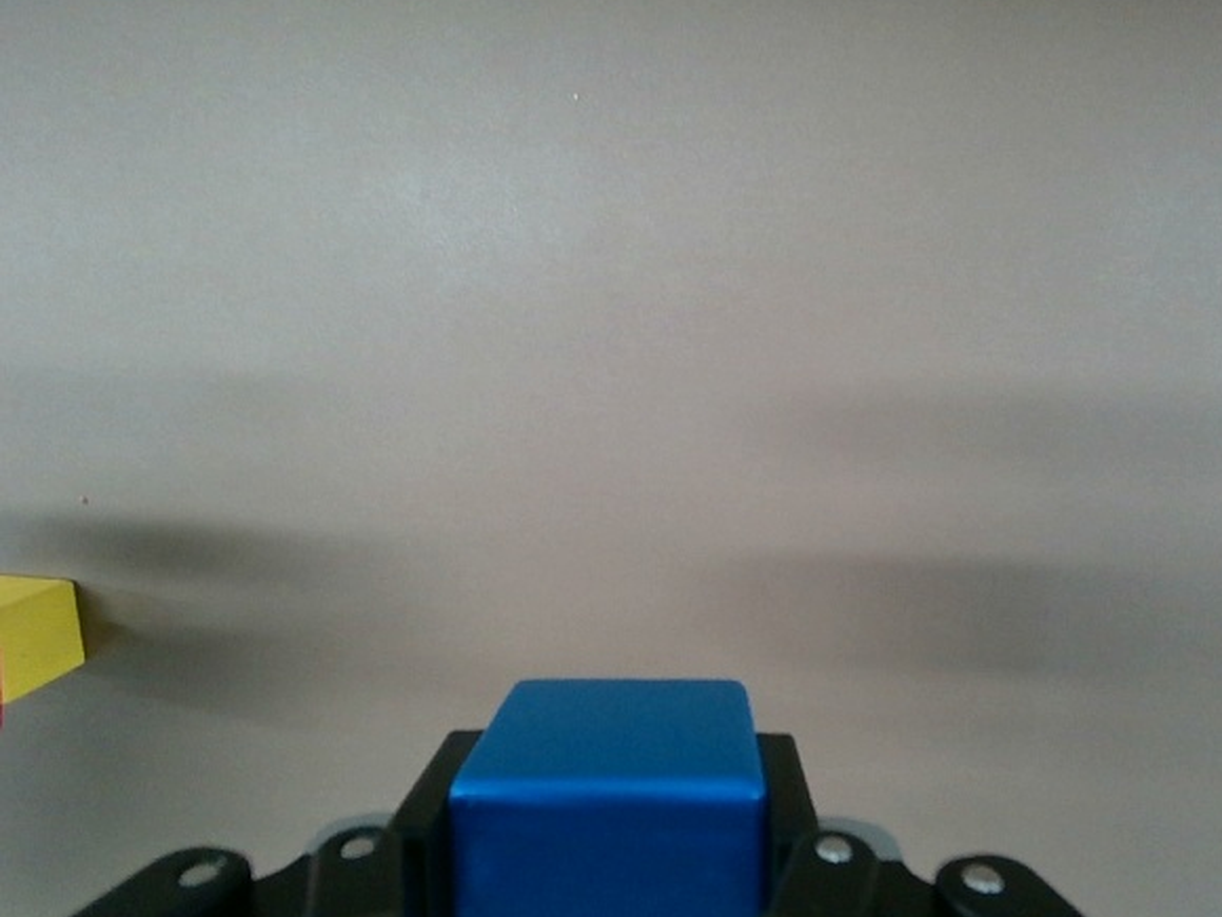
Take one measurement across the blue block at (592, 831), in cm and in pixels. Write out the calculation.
Actual size ~ 4.8 cm
Opposite edges: (454, 831), (765, 831)
Size in pixels = 765 - 454 = 311 px
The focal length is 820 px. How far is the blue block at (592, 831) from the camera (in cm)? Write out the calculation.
Depth = focal length * actual size / size in pixels = 820 * 4.8 / 311 = 12.7 cm
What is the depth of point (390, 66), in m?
0.360
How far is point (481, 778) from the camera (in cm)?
12.7
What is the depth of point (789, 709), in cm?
41.0
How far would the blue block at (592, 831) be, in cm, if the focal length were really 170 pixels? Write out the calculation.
Depth = focal length * actual size / size in pixels = 170 * 4.8 / 311 = 2.6 cm
